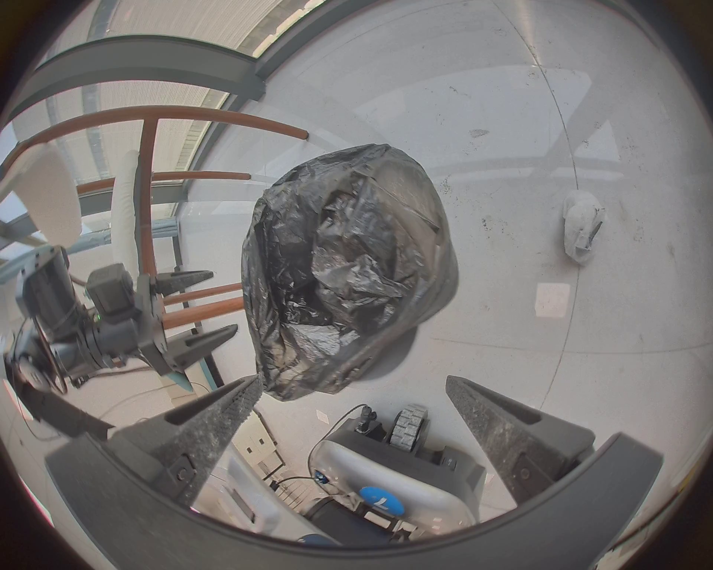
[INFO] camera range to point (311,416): 0.801 m.
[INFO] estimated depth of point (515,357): 0.280 m.
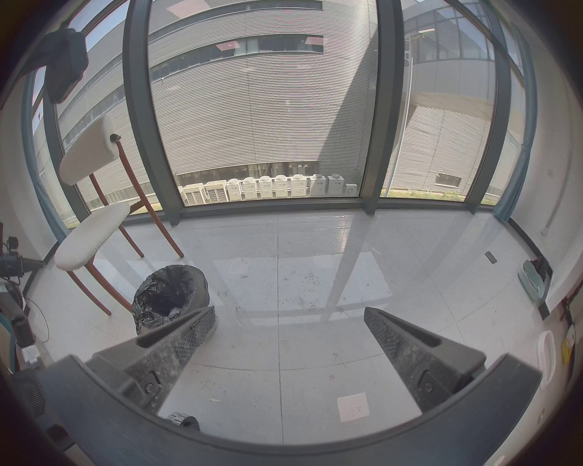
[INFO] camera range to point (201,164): 0.819 m.
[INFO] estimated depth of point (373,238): 0.791 m.
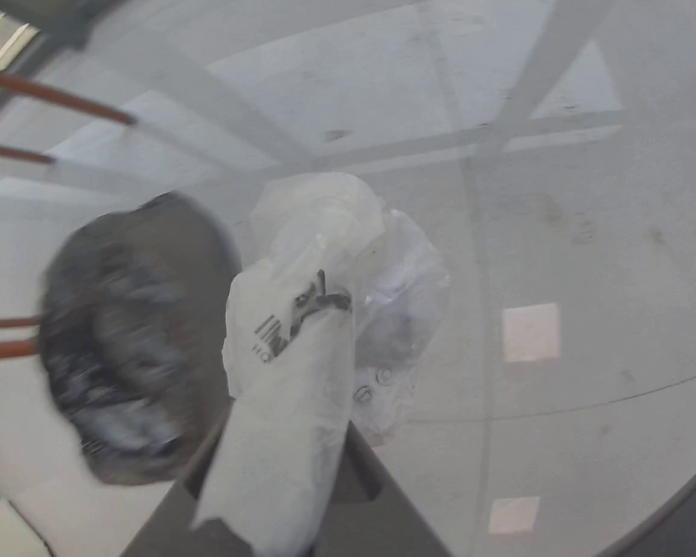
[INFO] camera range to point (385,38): 0.327 m.
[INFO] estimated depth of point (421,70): 0.326 m.
